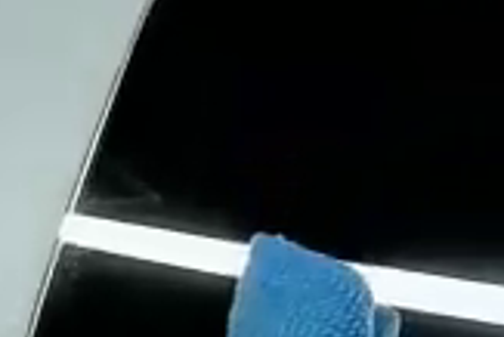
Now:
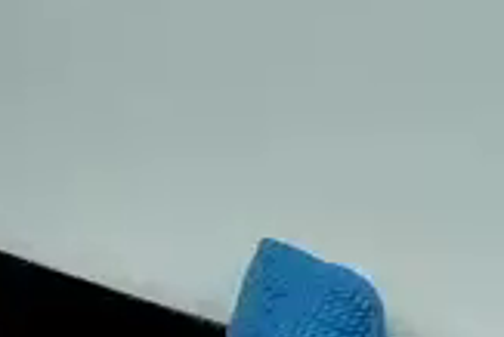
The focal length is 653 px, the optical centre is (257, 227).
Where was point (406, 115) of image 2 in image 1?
out of view
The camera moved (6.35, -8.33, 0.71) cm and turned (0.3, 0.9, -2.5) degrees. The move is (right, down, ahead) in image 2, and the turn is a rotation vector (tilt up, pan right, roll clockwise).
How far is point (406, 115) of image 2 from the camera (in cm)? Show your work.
In image 1: out of view, so can't triangulate
Depth: about 15.2 cm
